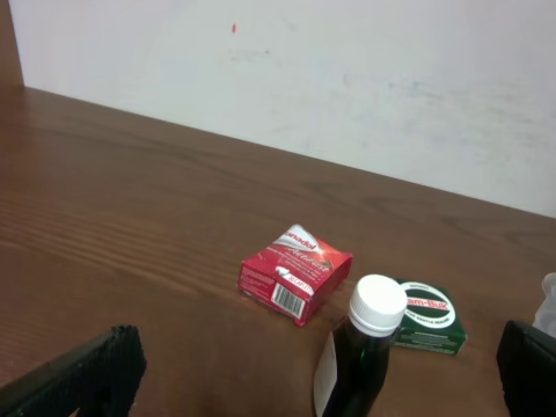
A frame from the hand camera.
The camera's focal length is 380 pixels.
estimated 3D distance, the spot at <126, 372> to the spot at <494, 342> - 352mm.
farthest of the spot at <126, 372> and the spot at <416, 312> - The spot at <416, 312>.
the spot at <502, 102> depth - 510mm.
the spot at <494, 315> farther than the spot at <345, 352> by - 150mm.
